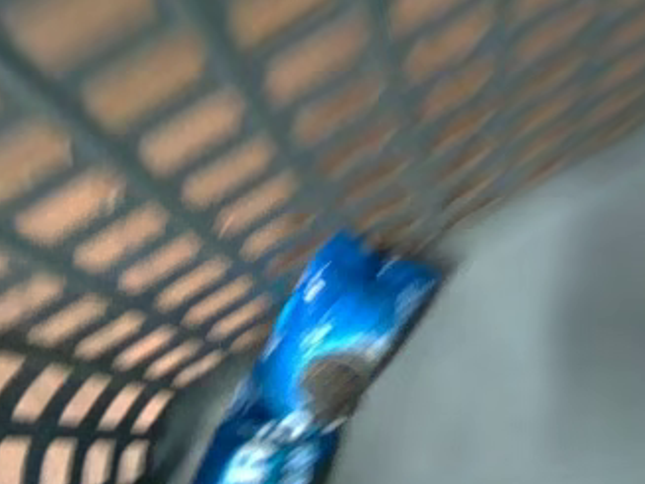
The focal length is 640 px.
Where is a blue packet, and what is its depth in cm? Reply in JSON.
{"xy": [359, 297], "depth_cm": 26.4}
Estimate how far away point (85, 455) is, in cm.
25.9
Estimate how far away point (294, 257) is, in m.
0.25
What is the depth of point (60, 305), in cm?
19.5
